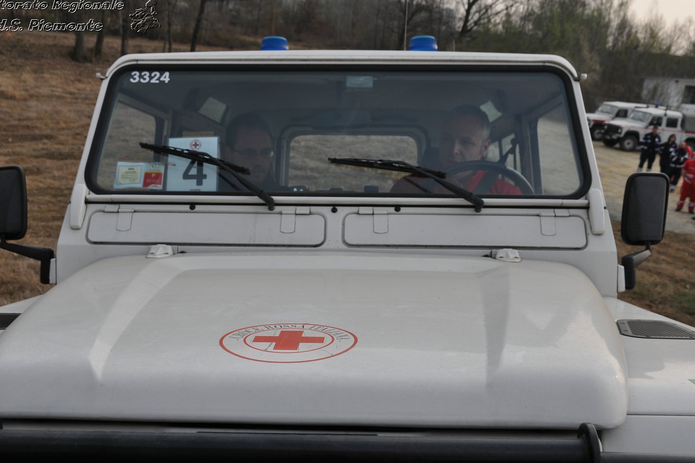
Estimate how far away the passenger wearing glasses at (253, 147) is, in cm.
284.0
